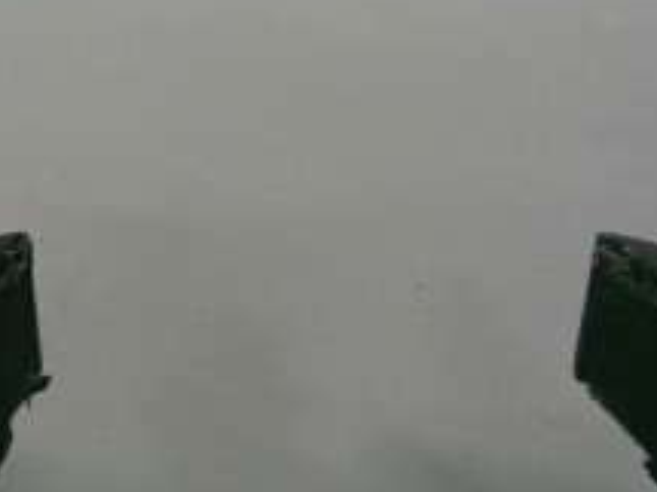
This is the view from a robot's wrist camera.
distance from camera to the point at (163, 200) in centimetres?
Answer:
16.8 centimeters.
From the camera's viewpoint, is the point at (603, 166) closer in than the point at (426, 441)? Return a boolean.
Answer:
False
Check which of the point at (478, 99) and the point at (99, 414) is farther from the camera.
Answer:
The point at (478, 99).
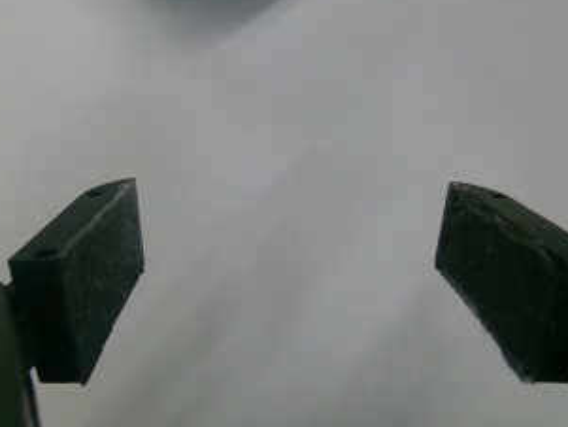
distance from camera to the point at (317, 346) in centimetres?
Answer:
15.5 centimeters.
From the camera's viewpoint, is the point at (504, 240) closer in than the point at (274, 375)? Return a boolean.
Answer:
True
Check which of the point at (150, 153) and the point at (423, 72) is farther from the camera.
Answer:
The point at (423, 72).
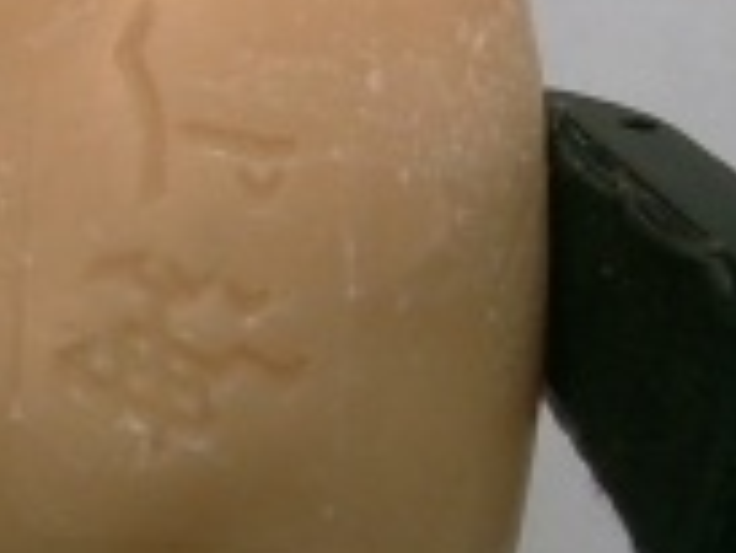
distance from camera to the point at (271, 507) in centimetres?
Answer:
8.0 centimeters.
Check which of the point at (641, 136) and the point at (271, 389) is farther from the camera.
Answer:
The point at (641, 136).
